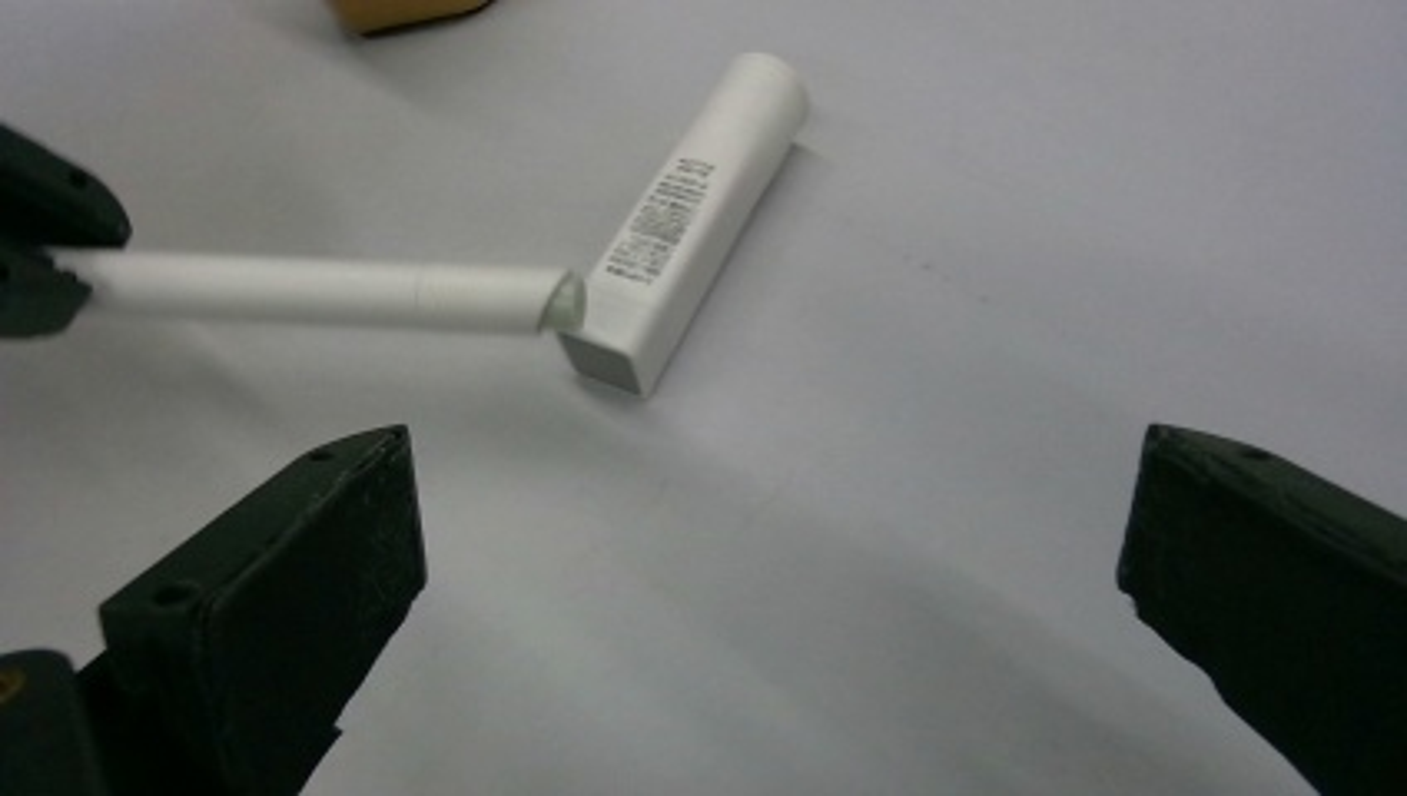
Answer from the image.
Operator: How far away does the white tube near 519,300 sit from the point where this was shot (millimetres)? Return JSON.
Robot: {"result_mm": 129}
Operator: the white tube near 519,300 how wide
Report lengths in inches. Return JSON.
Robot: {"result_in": 0.4}
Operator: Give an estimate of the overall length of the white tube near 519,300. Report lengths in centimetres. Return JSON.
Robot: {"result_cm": 9.1}
